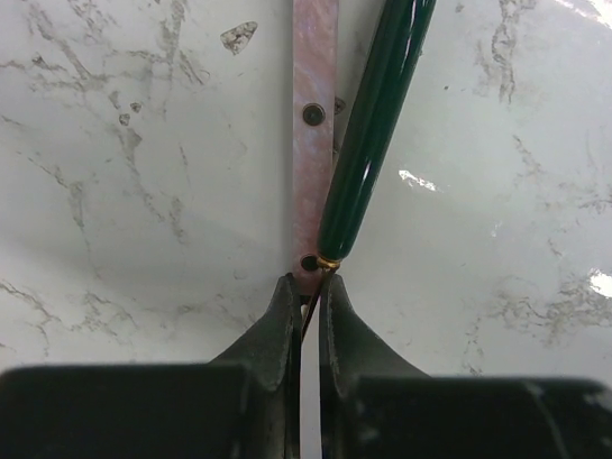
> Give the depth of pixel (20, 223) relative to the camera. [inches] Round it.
6
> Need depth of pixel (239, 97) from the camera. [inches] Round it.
5
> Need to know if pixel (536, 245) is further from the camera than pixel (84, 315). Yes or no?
No.
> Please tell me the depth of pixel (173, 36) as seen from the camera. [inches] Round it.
5
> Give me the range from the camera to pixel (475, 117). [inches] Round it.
5
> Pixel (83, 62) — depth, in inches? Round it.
5
